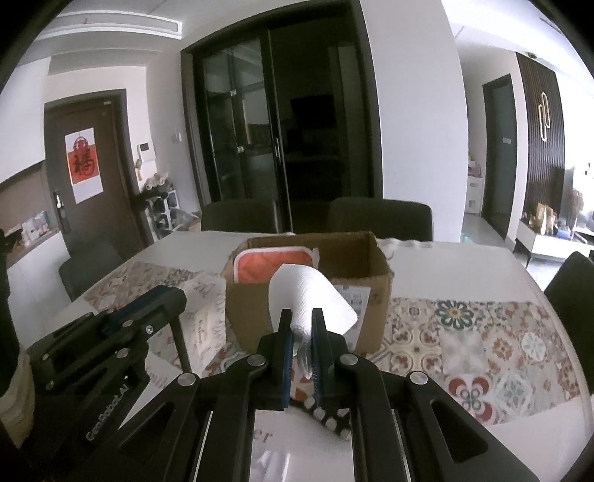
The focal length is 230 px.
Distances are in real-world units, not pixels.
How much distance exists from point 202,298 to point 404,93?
153.4cm

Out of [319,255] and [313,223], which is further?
[313,223]

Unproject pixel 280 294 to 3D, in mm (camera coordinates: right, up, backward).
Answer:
(-12, -25, -141)

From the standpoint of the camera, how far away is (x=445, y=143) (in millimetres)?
1104

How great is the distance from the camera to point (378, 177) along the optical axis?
1370 millimetres

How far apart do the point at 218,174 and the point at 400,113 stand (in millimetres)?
1572

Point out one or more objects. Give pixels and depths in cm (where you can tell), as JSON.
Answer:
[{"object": "patterned floral cloth", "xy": [482, 340], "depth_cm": 30.1}, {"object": "folded white paper towel", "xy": [315, 292], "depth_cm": 13.8}, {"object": "cardboard box", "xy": [374, 260]}]

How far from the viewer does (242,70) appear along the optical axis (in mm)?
1356

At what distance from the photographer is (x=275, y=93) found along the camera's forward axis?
139.7 cm

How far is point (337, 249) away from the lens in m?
0.409

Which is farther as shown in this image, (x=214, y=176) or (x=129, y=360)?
(x=214, y=176)

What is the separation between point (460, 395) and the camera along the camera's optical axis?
0.753 feet

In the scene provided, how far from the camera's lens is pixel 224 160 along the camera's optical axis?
1821mm

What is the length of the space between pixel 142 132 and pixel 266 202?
1971mm

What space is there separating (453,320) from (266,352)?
43.0cm

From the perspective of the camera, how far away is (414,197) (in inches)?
53.10

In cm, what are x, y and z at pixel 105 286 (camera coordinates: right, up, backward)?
(-72.3, -11.5, -61.7)

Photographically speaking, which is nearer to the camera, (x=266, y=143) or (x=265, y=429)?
(x=265, y=429)
